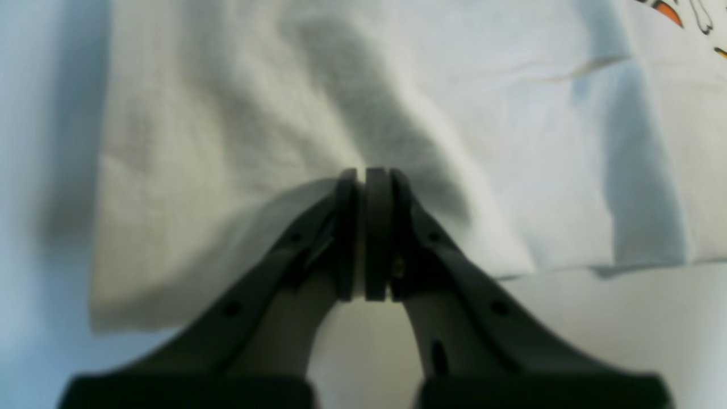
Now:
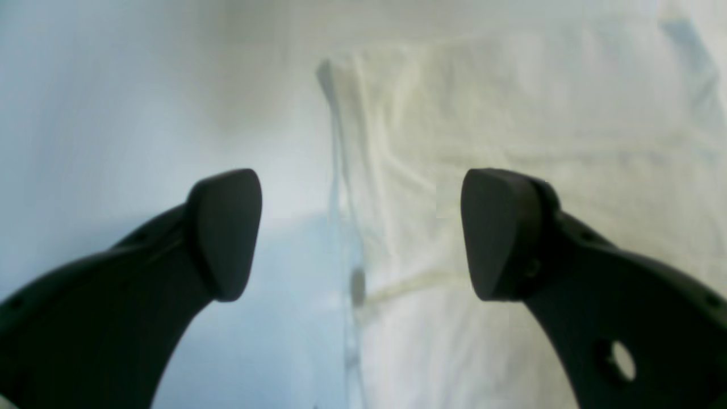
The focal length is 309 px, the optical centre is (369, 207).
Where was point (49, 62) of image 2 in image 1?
out of view
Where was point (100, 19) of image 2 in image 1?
out of view
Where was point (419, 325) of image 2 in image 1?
[315, 137]
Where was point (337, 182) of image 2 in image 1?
out of view
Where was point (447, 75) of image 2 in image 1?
out of view
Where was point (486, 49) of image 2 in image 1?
out of view
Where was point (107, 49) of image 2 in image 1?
out of view
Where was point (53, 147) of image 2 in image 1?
out of view
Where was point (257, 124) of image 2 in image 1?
out of view
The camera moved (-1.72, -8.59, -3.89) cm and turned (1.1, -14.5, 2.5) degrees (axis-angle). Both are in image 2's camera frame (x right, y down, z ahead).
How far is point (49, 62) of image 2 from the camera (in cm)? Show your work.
In image 1: out of view, so can't triangulate
Estimated depth ~ 18.3 cm
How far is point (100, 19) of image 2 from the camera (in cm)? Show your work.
In image 1: out of view, so can't triangulate
Estimated depth ~ 18.7 cm
